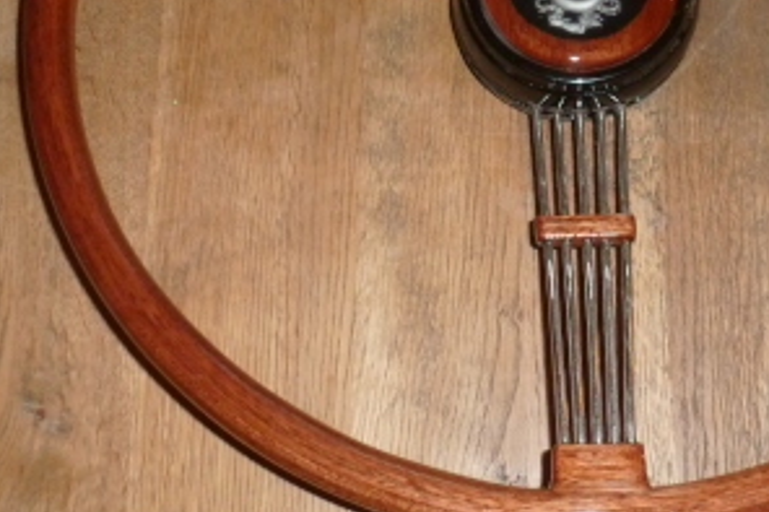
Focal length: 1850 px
- I'm trying to figure out if point (x=209, y=9) or the wooden steering wheel rim seen at (x=583, y=510) is closer to the camera. Which? Tell me briefly.
- The wooden steering wheel rim seen at (x=583, y=510) is nearer.
- Report the point-to-point distance between the fluted metal spoke detail seen at (x=585, y=274) and the wooden steering wheel rim seen at (x=583, y=510). Tell me briefly.
- It's about 9.1 centimeters.
- Not the pixel distance, the real one: how far is point (x=523, y=302) from point (x=209, y=9)? Tell me briefly.
- ~18.6 centimeters
- depth check: point (x=149, y=326) vs point (x=523, y=302), which is farther
Tell me briefly.
- point (x=523, y=302)
- What distance separates the fluted metal spoke detail seen at (x=585, y=274) from the camera? Tell me briefly.
- Estimated at 67.6 centimeters.
